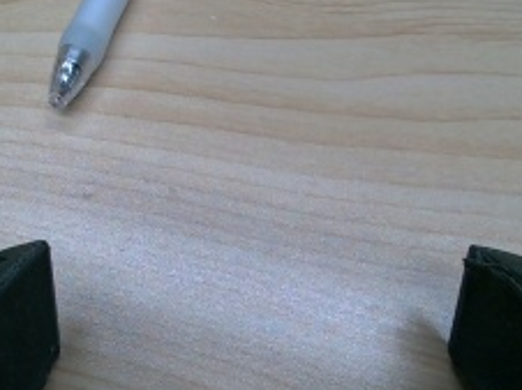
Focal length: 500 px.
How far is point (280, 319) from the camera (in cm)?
10.4
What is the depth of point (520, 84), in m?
0.135
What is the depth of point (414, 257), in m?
0.111
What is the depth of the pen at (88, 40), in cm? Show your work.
Actual size ≈ 1.1 cm
Edge pixels: (64, 29), (106, 48)
Size in pixels = sqrt((106 - 64)^2 + (48 - 29)^2) = 46 px
Depth = focal length * actual size / size in pixels = 500 * 1.1 / 46 = 12.0 cm
